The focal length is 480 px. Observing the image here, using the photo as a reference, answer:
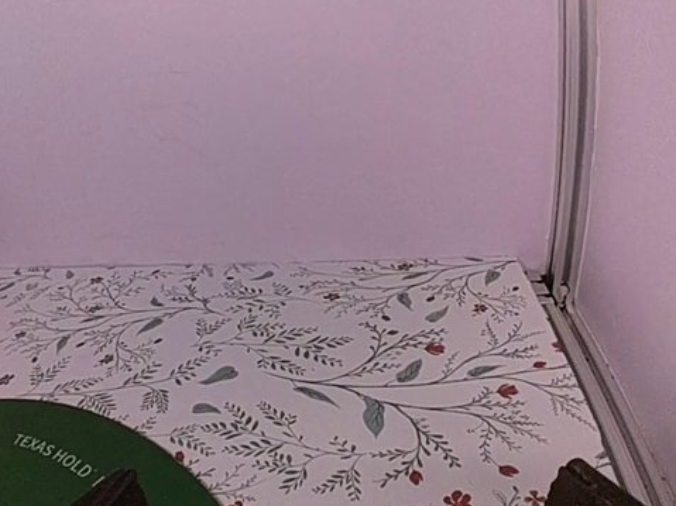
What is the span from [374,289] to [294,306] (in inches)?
3.16

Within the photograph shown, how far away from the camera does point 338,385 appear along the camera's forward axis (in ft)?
1.137

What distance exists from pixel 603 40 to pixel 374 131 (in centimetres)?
24.3

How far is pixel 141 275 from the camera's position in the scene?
54.2cm

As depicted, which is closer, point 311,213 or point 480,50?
point 480,50

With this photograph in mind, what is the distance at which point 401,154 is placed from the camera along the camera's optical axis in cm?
47.8

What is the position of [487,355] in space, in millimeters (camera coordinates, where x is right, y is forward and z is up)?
(118, 361, -81)

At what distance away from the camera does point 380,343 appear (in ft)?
1.282

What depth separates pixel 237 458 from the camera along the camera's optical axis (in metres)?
0.285

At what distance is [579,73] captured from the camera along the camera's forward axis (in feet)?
1.301

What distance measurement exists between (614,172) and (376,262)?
0.266 meters

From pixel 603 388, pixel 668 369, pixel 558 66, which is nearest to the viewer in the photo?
pixel 668 369

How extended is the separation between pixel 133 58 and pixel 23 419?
1.230 feet

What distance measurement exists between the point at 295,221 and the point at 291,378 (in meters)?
0.208

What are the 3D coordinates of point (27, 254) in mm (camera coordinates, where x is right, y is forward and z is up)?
(-438, 582, -2)

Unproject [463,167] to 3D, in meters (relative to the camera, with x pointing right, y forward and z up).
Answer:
(0.128, 0.476, 0.088)

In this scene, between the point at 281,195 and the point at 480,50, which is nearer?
the point at 480,50

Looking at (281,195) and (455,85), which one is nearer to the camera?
(455,85)

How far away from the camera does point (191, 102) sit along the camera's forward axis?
47.6 cm

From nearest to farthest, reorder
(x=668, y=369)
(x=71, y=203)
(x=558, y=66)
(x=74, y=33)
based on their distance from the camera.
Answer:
(x=668, y=369)
(x=558, y=66)
(x=74, y=33)
(x=71, y=203)

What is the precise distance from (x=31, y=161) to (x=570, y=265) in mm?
655

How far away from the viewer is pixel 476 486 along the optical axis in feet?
0.822

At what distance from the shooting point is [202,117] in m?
0.482
